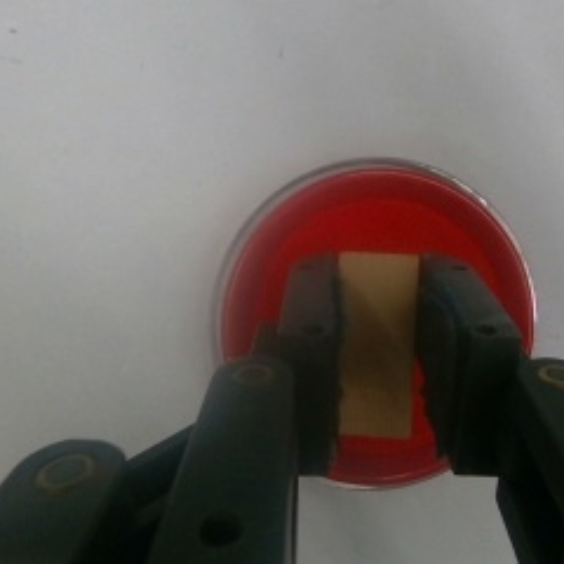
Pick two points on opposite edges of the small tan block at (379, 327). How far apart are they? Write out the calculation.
Real size ≈ 3.5 cm
Edges: (379, 254), (379, 438)
Size in the image = 438 - 254 = 184 px
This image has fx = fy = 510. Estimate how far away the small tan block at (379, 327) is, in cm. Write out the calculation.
Distance from the camera = focal length × real size / size in the image = 510 × 3.5 / 184 = 9.7 cm
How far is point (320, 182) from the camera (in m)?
0.12
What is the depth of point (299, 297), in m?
0.09
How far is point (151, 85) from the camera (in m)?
0.12
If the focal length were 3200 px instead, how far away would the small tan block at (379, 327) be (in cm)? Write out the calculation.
Distance from the camera = focal length × real size / size in the image = 3200 × 3.5 / 184 = 60.9 cm
